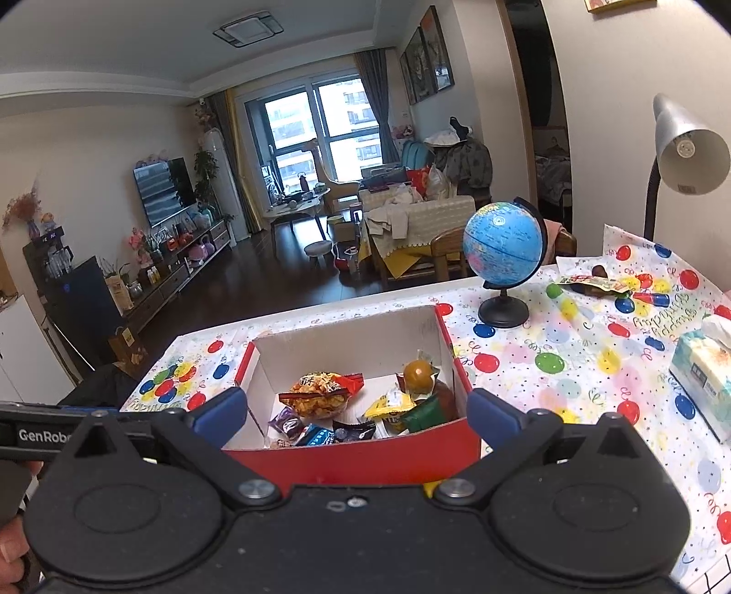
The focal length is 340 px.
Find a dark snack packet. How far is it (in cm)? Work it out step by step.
Pixel: (346, 432)
Edge pixels: (333, 431), (375, 432)
Span in the image = √((375 - 333)² + (432 - 431)²) = 42 px
Actual span ≈ 4.8 cm
Distance from the camera = focal length × actual span / span in the image = 340 × 4.8 / 42 = 38.9 cm
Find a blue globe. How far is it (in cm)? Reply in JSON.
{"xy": [503, 238], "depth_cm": 46.0}
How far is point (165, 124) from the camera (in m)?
3.294
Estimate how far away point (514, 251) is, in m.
0.460
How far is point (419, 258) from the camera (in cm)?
218.6
